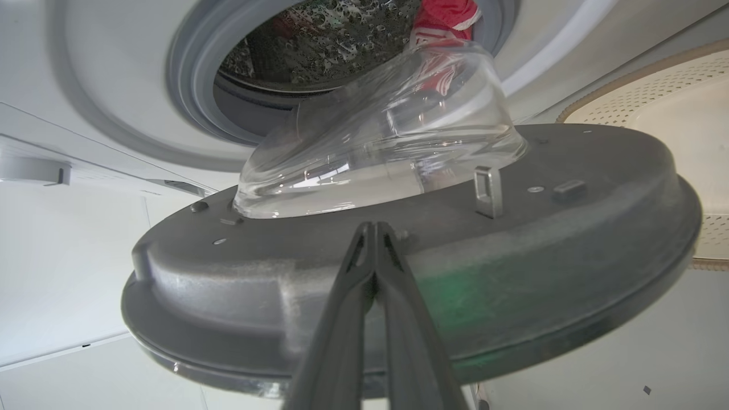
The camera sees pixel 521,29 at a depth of 227 mm.
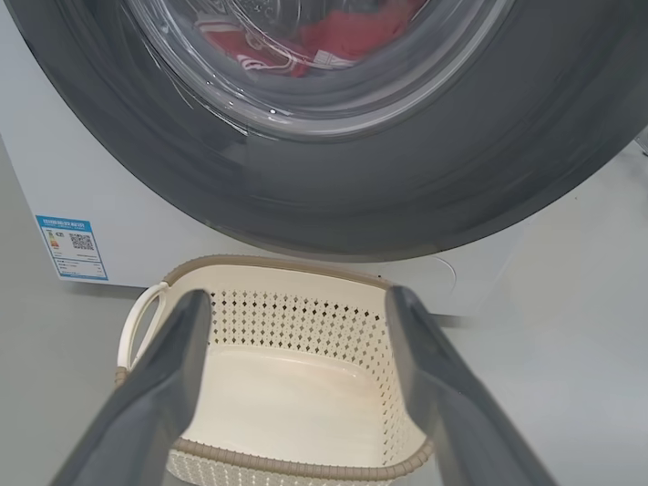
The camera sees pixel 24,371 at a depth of 457 mm.
